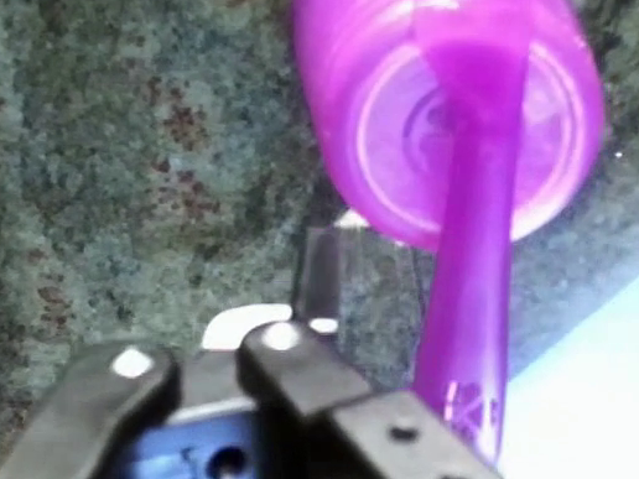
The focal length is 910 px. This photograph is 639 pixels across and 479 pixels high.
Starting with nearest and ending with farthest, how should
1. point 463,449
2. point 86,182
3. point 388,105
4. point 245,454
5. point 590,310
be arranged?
point 463,449, point 245,454, point 388,105, point 86,182, point 590,310

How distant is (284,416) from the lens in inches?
4.24

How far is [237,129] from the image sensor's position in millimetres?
268

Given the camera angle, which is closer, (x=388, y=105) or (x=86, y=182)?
(x=388, y=105)

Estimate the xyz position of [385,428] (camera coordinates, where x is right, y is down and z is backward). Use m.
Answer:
(0.007, 0.020, -0.096)

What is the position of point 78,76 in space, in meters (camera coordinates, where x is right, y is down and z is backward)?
(-0.069, -0.047, -0.261)

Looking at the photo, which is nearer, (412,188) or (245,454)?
(245,454)

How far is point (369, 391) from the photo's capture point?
0.346ft

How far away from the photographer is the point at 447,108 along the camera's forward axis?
0.564 feet

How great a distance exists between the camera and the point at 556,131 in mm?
175

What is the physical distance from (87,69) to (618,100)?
155 millimetres

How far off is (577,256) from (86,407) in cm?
21.3

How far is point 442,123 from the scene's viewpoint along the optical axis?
174 millimetres

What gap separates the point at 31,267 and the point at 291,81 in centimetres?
10.5

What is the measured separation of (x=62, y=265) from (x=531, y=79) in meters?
0.177

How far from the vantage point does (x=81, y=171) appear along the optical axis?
0.905ft

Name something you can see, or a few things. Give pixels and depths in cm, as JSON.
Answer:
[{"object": "purple knife", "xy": [479, 150], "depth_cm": 16.7}, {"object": "upturned purple cup", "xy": [363, 40], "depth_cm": 17.2}]

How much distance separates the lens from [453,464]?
0.298 ft
